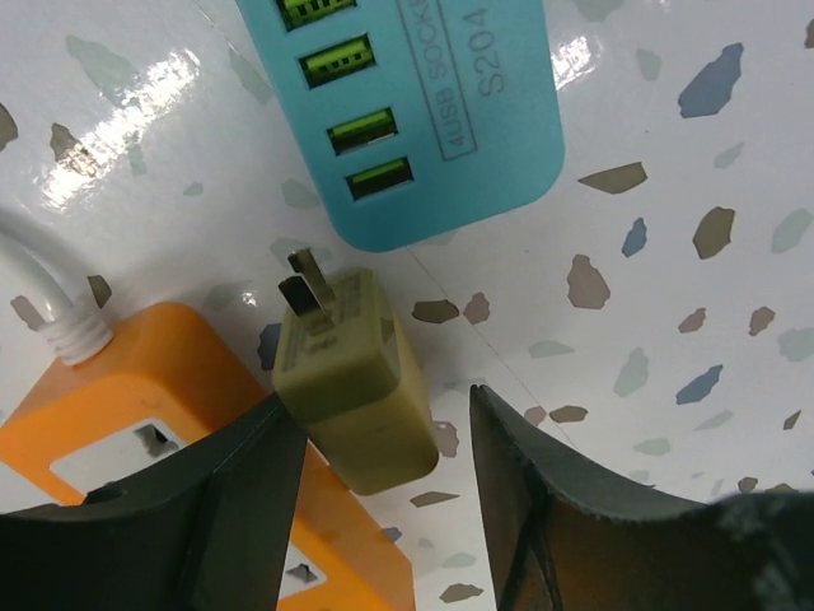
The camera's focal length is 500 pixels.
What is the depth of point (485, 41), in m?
0.09
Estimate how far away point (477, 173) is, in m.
0.10
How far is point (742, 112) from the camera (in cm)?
12.8
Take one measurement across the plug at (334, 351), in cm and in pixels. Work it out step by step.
Physical span ≈ 6.6 cm
Edge pixels: (294, 252), (391, 488)
Span in the image = √((391 - 294)² + (488 - 252)²) = 255 px
